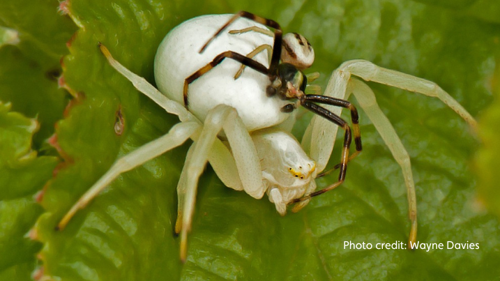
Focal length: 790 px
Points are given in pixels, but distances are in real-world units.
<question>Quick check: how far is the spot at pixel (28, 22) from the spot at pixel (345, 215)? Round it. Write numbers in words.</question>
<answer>Two centimetres.</answer>
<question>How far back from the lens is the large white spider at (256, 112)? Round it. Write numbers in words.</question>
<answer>Four centimetres.</answer>
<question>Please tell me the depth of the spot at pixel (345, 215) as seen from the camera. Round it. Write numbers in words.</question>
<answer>Five centimetres.</answer>
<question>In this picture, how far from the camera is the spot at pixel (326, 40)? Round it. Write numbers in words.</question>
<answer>Five centimetres.</answer>
